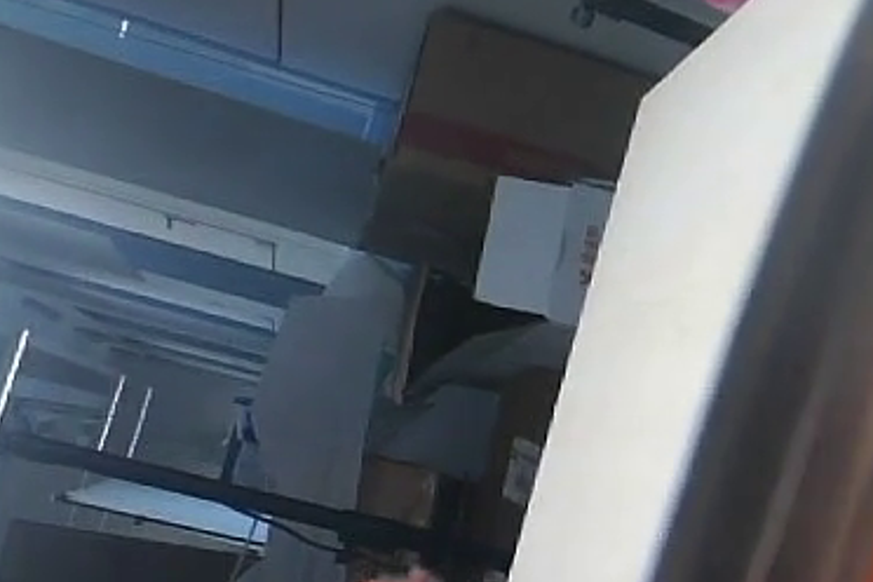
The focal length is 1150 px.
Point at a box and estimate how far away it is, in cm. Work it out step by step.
Location: (543, 242)
Endpoints: (529, 312), (555, 185)
Size in the image = √((555 - 529)² + (312 - 185)²) = 130 px
Physical size ≈ 19.5 cm
Distance from the camera = focal length × physical size / size in the image = 1150 × 19.5 / 130 = 172.5 cm
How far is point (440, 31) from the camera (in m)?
1.918
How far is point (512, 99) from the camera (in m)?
1.892
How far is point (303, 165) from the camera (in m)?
2.587
